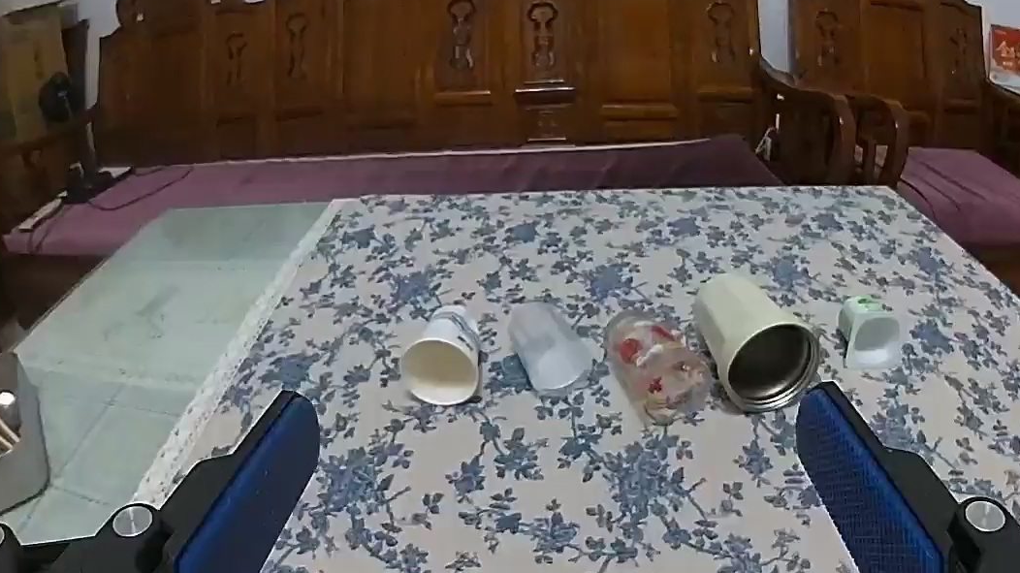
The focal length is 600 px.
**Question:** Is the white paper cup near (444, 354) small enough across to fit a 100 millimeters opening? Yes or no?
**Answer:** yes

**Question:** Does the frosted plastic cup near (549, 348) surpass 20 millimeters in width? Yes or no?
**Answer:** yes

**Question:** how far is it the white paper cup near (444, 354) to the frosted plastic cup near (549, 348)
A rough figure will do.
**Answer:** About 98 millimeters, straight-line.

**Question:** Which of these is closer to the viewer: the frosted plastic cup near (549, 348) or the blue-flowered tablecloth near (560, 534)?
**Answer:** It's the blue-flowered tablecloth.

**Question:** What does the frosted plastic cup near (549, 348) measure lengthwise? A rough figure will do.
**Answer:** Looks like 90 millimeters.

